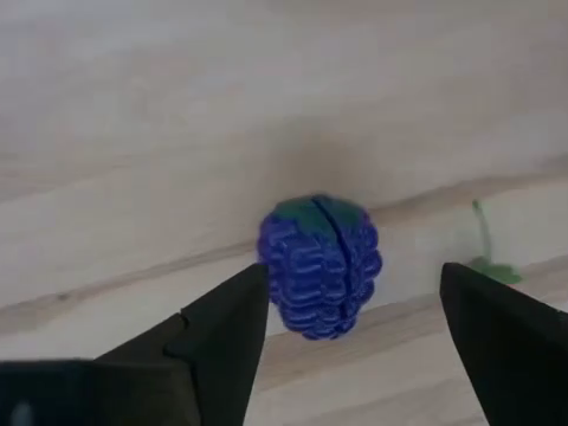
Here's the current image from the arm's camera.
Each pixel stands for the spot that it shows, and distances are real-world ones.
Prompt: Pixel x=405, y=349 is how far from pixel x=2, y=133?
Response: 0.206 metres

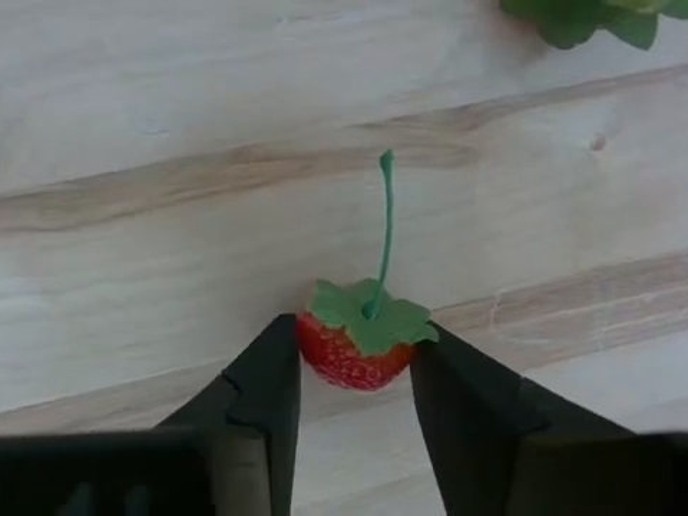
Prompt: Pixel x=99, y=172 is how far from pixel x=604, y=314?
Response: 0.130 metres

